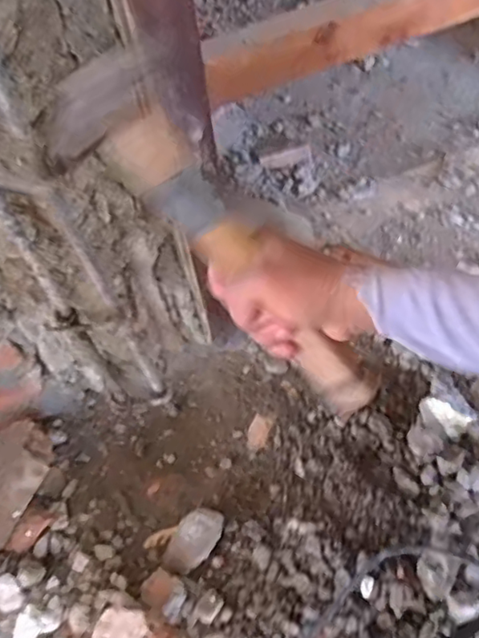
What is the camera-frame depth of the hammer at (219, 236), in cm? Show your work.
Edge pixels: (111, 51), (341, 414)
True size across the line of sight ≈ 30.7 cm
Size in pixels = √((341 − 111)² + (414 − 51)²) = 430 px
Focal length ≈ 600 px
Depth = focal length × true size / size in pixels = 600 × 30.7 / 430 = 42.8 cm
